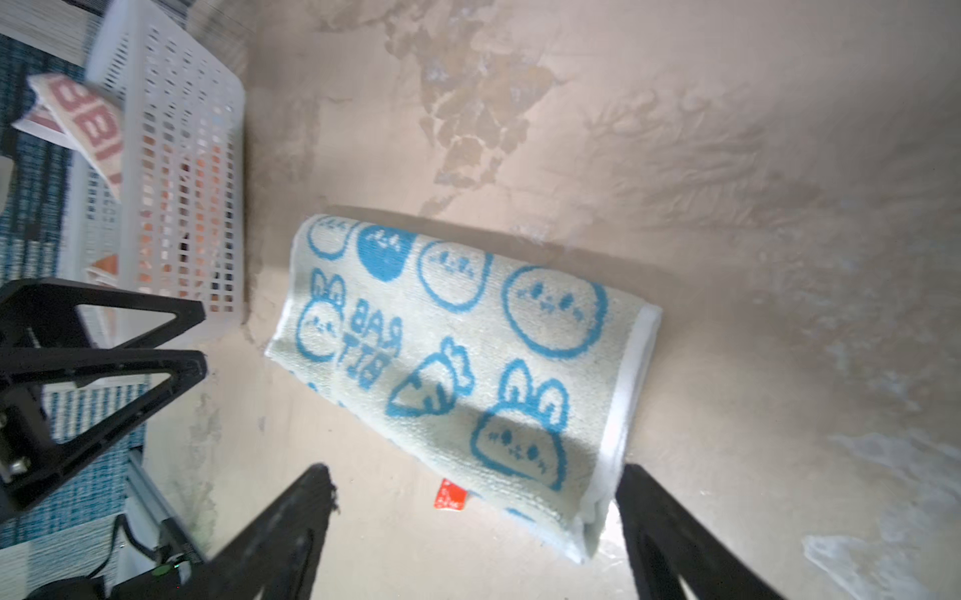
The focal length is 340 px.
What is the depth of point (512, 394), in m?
0.174
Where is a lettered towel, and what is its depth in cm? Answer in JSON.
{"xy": [488, 357], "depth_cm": 18.1}
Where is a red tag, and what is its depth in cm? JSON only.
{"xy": [455, 501], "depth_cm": 20.1}
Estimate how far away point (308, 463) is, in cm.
29.4
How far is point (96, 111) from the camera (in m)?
0.405
